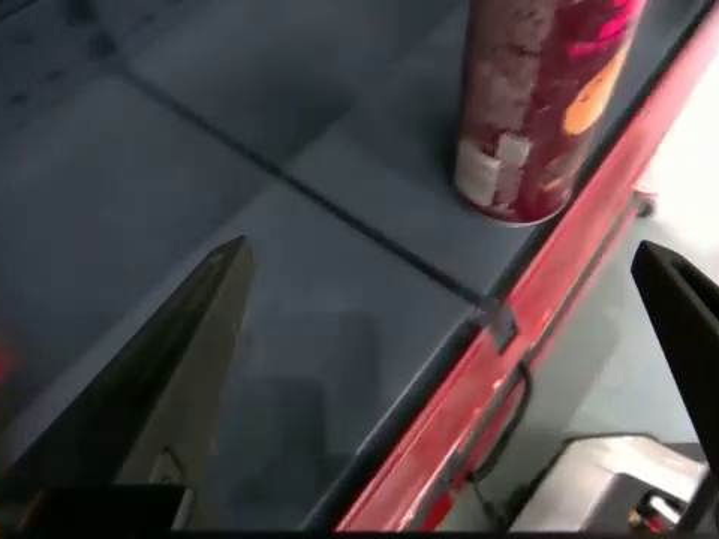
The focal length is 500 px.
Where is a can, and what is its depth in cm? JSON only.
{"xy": [548, 45], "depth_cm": 17.8}
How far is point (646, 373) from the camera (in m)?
1.106
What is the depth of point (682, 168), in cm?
137.9
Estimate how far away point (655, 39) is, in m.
0.332
